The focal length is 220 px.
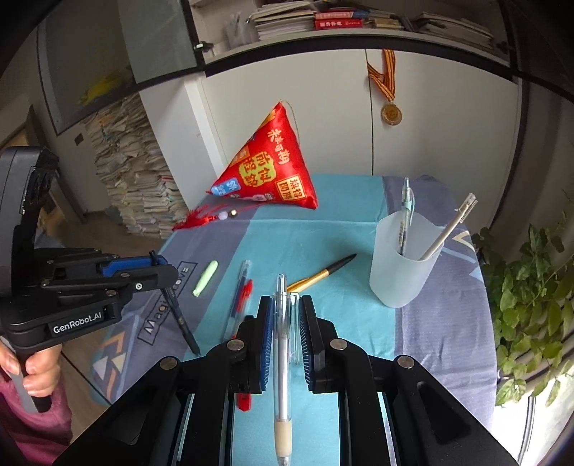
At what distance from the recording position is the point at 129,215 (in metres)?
1.327

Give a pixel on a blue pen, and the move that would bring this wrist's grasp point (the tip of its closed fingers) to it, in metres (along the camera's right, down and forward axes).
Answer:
(242, 283), offset (-0.063, 0.020, 0.187)

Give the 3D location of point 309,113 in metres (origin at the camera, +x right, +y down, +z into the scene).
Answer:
(0.073, -0.395, 0.577)

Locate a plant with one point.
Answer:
(531, 287)

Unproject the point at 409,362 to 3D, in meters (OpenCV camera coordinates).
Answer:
(0.046, 0.043, 0.064)

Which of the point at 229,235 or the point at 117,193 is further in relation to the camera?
the point at 117,193

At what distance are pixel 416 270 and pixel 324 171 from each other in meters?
0.591

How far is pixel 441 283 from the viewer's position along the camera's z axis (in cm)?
24.9

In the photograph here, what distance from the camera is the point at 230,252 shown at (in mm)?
371

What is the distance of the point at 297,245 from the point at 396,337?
0.205 meters

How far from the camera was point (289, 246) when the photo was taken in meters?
0.355

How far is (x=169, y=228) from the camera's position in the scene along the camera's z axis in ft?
4.143

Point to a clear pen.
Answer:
(282, 344)

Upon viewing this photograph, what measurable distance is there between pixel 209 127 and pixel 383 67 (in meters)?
0.595

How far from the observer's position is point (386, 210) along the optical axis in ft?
1.220

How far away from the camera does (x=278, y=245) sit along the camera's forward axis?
363 millimetres

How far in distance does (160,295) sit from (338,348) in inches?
13.46

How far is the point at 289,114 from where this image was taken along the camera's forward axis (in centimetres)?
59.5

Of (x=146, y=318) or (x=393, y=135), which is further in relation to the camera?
(x=393, y=135)

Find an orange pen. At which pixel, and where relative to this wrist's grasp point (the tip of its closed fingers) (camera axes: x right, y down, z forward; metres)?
(319, 274), offset (0.047, 0.004, 0.169)

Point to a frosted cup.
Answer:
(404, 265)
